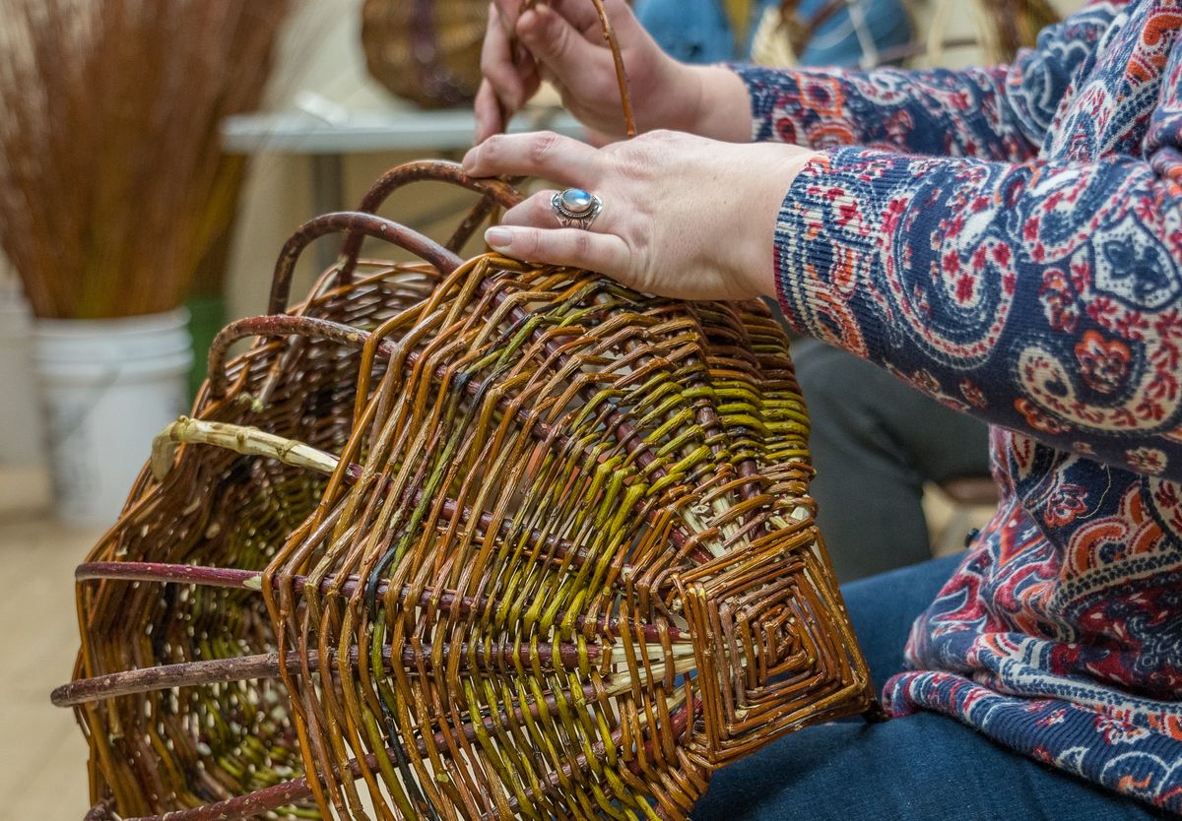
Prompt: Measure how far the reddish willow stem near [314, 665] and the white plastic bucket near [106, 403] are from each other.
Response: My estimate is 204.7 cm.

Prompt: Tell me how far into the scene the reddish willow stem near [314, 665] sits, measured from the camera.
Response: It's roughly 96.5 cm from the lens.

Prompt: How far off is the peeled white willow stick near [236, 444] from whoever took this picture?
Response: That's 104.8 cm.

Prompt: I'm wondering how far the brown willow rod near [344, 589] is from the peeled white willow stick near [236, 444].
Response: Best guess: 13.8 cm.

